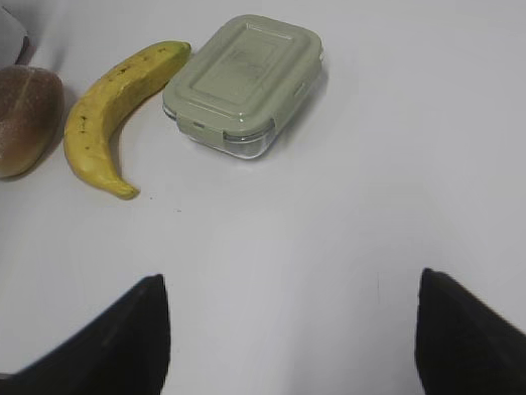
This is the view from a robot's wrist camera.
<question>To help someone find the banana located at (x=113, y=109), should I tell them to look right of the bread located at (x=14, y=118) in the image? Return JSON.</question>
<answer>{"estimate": "yes"}</answer>
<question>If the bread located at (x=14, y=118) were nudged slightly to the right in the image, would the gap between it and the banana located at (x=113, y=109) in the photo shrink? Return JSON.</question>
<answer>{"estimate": "yes"}</answer>
